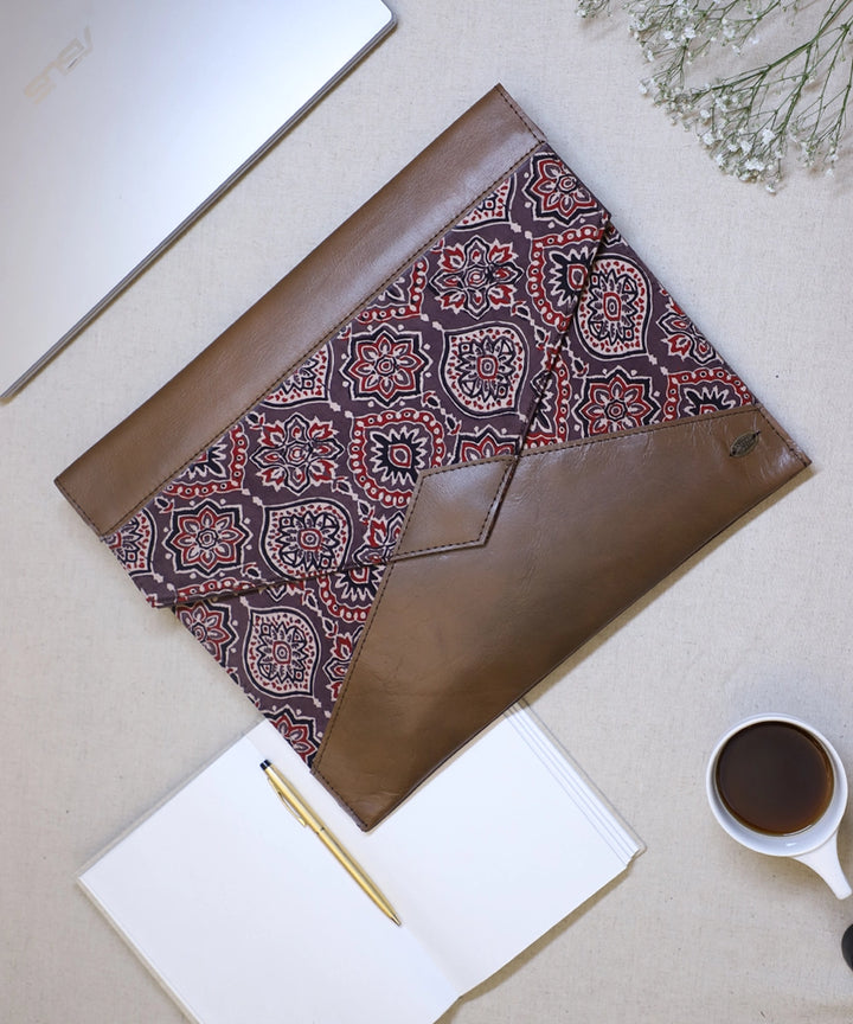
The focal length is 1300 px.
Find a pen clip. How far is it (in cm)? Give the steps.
Position in the image: (281, 792)
Edges: (262, 761), (303, 827)
Apparent span = √((303 − 262)² + (827 − 761)²) = 78 px
Actual span ≈ 5.0 cm
Distance = focal length × actual span ÷ apparent span = 1300 × 5.0 ÷ 78 = 83.3 cm
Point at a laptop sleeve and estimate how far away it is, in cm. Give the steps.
Position in the image: (430, 460)
Edges: (211, 650), (643, 270)
Apparent span = √((643 − 211)² + (650 − 270)²) = 575 px
Actual span ≈ 35.4 cm
Distance = focal length × actual span ÷ apparent span = 1300 × 35.4 ÷ 575 = 80.0 cm
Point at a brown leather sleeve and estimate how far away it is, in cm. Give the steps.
Position in the image: (533, 588)
Edges: (313, 769), (757, 407)
Apparent span = √((757 − 313)² + (769 − 407)²) = 573 px
Actual span ≈ 35.4 cm
Distance = focal length × actual span ÷ apparent span = 1300 × 35.4 ÷ 573 = 80.3 cm
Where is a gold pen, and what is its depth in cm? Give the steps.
Position in the image: (324, 836)
Edges: (261, 762), (399, 922)
Apparent span = √((399 − 261)² + (922 − 762)²) = 211 px
Actual span ≈ 13.6 cm
Distance = focal length × actual span ÷ apparent span = 1300 × 13.6 ÷ 211 = 83.8 cm
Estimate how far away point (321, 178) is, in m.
0.848
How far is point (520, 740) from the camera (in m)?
0.826
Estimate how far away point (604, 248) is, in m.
0.806
